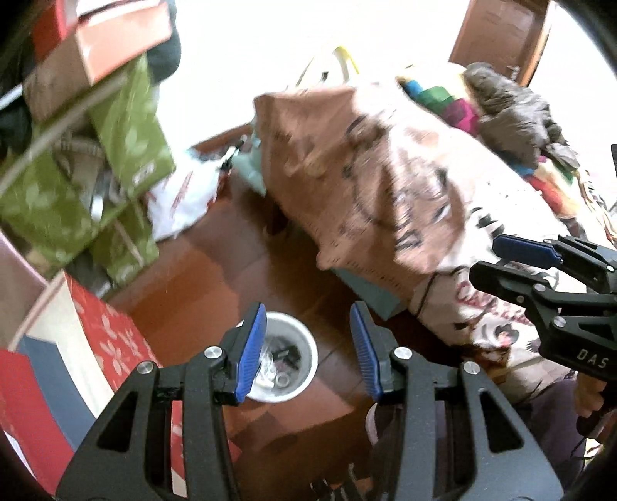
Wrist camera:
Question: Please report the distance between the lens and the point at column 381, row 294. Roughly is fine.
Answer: About 63 centimeters.

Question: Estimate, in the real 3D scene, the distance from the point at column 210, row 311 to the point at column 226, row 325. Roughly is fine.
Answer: About 6 centimeters.

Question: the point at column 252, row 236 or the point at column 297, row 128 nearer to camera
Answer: The point at column 297, row 128.

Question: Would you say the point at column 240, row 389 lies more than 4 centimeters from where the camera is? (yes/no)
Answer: Yes.

